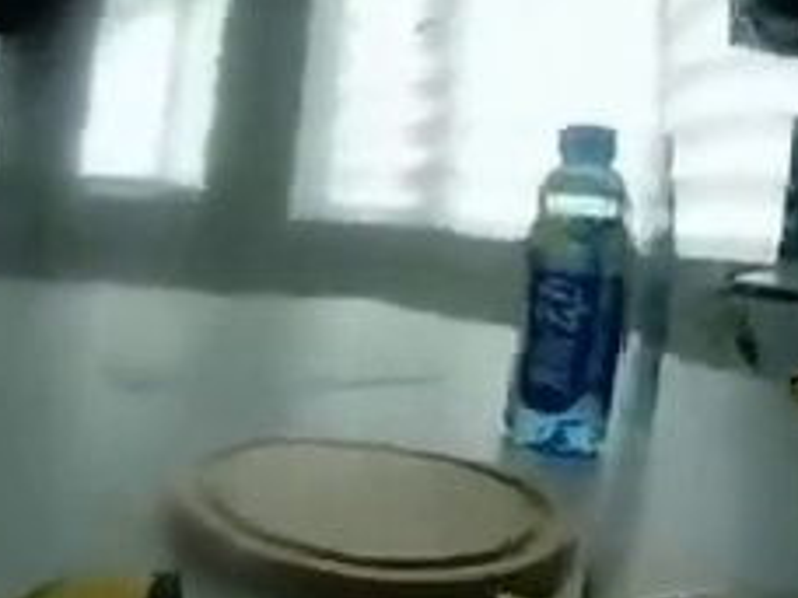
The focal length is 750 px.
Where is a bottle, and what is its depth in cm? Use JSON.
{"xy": [579, 236], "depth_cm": 45.5}
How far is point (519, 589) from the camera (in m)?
0.259
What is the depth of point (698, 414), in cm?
64.1
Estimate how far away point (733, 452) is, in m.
0.503
